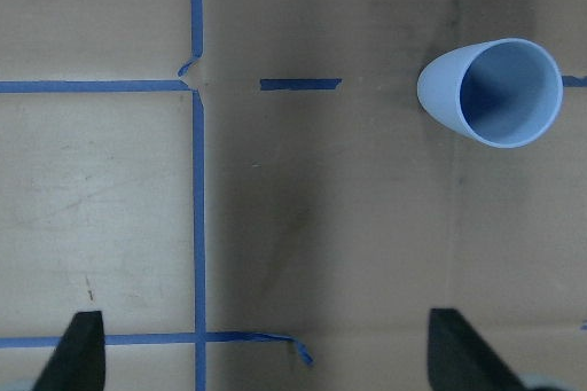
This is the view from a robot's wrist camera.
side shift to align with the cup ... right 21.7 centimetres
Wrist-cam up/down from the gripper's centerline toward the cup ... up
